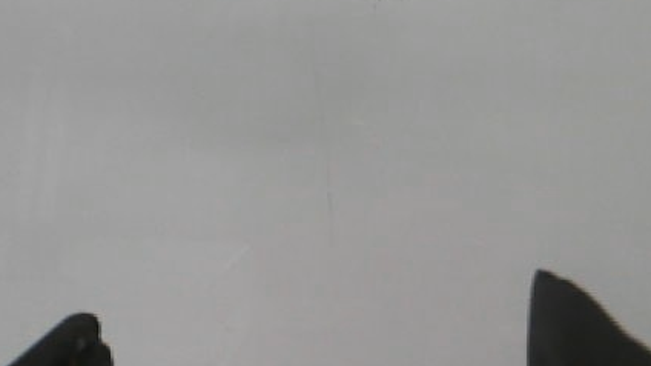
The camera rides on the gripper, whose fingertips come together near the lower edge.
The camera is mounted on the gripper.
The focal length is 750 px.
required lateral move for the whiteboard at (258, 88): left
forward reach from the gripper tips to the whiteboard at (258, 88): 22.0 cm
